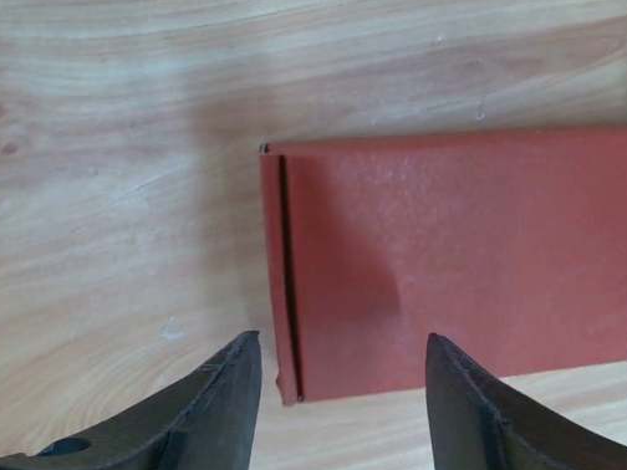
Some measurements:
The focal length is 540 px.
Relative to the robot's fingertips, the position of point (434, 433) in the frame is lower.
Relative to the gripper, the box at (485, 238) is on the right.
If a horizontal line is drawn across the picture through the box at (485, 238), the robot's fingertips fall below it.
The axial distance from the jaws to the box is 3 centimeters.
